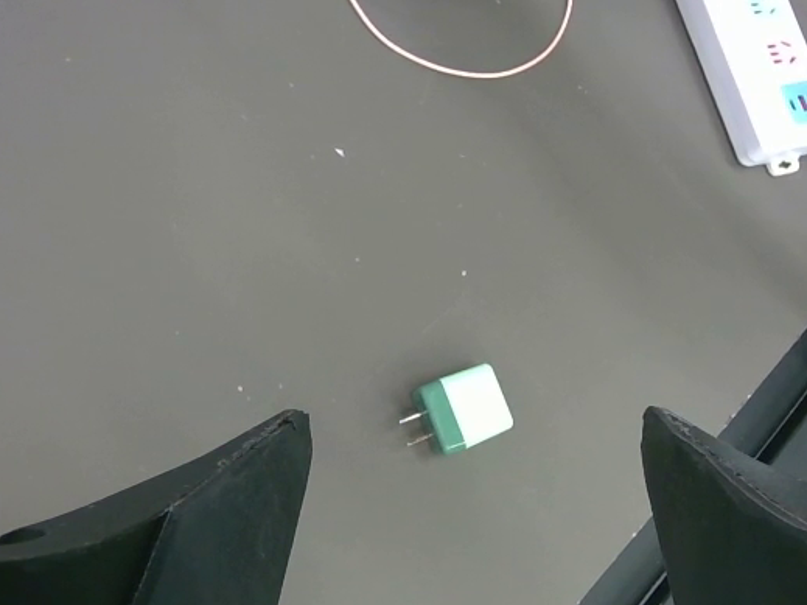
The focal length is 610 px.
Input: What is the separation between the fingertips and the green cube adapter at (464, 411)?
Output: 18.8 cm
